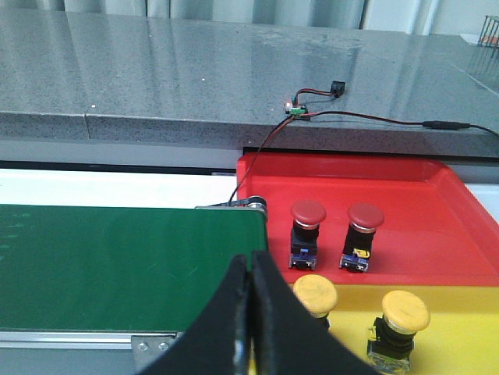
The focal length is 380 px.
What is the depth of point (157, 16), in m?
1.038
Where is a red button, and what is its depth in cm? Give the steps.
Pixel: (309, 212)
Opposite edges: (291, 212), (326, 212)
Size in pixels = 326 - 291 = 35 px
Actual size ≈ 3.7 cm
Depth = focal length × actual size / size in pixels = 380 × 3.7 / 35 = 40.2 cm
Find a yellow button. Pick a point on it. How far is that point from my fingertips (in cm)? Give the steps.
Where the fingertips would meet: pixel (256, 284), depth ≈ 11.7 cm
Yellow button: pixel (404, 308), depth ≈ 31.6 cm
Forward = object depth - fingertip depth = 31.6 - 11.7 = 19.9 cm
Right of the fingertips ≈ 12.5 cm
Down from the fingertips ≈ 7.4 cm
Distance = √(forward² + right² + down²) = √(19.9² + 12.5² + 7.4²) = 24.6 cm
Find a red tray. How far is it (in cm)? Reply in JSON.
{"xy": [437, 238], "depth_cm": 50.6}
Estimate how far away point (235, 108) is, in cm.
58.3
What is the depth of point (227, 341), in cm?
7.1
